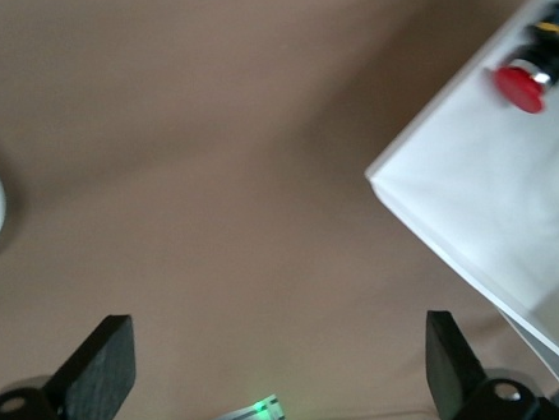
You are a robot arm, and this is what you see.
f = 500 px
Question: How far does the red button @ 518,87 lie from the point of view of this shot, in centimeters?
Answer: 29.2 centimeters

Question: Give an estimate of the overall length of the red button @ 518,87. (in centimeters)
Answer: 3.5 centimeters

